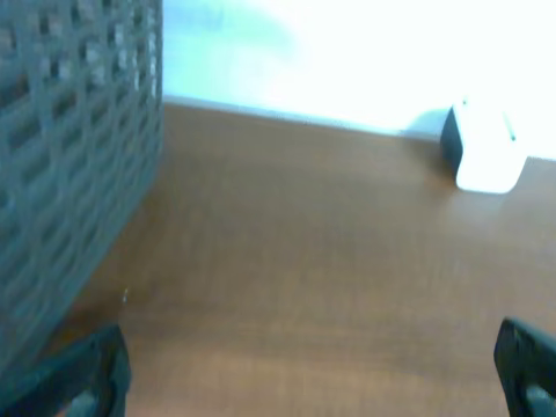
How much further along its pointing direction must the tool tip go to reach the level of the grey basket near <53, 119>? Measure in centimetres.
14.3

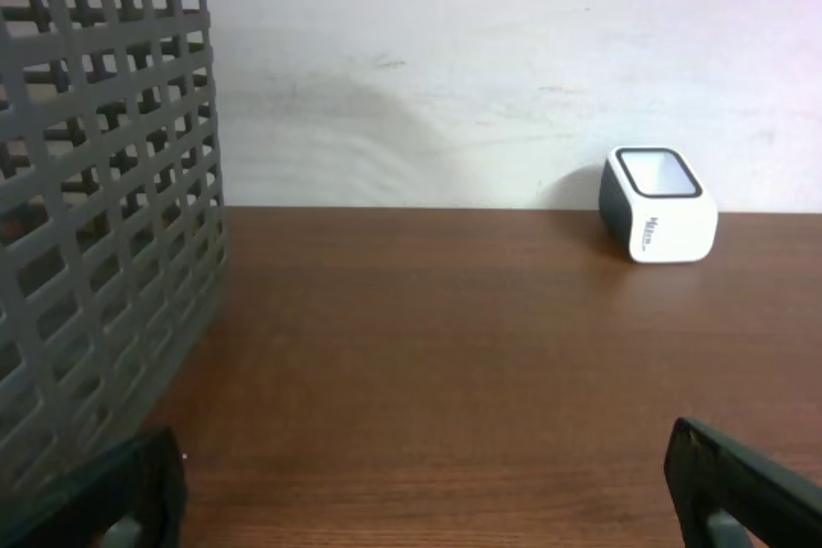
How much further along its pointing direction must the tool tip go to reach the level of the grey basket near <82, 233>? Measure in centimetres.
14.3

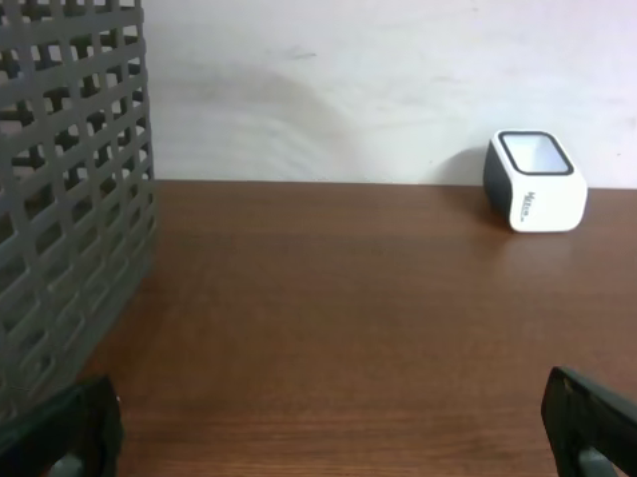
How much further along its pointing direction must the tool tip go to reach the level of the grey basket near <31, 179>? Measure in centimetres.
13.9

